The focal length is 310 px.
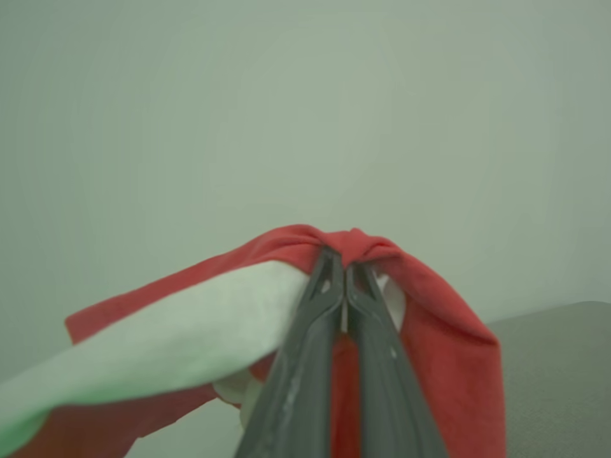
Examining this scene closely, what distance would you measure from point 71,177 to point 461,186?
2.405ft

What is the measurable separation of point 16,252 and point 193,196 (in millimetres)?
241

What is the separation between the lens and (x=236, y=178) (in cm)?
53.0

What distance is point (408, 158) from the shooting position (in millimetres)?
642

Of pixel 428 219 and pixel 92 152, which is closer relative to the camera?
pixel 92 152

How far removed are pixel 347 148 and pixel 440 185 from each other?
25.1 cm

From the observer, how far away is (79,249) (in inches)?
18.44

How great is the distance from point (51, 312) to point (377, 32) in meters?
0.694

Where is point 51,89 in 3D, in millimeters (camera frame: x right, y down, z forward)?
(-326, -180, 423)

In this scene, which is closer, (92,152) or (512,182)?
(92,152)

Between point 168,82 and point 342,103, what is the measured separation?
0.916 feet

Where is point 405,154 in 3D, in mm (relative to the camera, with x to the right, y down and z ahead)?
(208, -155, 636)

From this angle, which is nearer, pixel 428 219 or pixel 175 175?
pixel 175 175

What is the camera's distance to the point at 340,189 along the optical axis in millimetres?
606

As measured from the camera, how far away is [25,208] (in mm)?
436

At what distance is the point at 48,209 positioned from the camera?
44.6 centimetres

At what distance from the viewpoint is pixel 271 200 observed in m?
0.561

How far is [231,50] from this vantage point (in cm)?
48.8

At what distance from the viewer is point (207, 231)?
531 millimetres

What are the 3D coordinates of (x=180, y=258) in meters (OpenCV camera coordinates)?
(-0.202, 0.049, 0.523)

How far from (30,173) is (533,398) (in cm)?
85.5
